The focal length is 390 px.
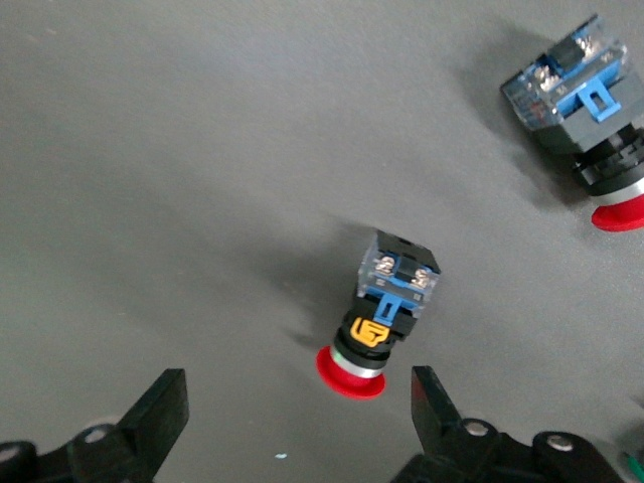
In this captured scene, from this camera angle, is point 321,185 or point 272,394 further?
point 272,394

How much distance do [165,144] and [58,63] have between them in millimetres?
63

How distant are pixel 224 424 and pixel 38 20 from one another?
0.240 m

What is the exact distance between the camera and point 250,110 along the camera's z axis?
187 millimetres

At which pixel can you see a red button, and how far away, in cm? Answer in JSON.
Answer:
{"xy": [387, 301], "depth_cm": 16.8}

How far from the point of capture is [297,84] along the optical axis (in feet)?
0.595

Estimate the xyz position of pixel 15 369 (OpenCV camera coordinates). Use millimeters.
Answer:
(-200, 80, 250)

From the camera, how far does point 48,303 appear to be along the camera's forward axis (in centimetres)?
23.2

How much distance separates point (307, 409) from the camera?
0.772 feet

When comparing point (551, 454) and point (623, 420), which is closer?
point (551, 454)

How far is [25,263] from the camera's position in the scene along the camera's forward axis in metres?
0.226

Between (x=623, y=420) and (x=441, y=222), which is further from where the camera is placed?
(x=623, y=420)

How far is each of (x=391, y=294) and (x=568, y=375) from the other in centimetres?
12.3

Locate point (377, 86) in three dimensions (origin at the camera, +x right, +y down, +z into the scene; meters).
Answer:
(0.024, -0.073, 0.178)

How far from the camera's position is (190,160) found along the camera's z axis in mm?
197

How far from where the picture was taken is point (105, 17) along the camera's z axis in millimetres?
181

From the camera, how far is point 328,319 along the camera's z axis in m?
0.216

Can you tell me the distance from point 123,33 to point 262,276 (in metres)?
0.135
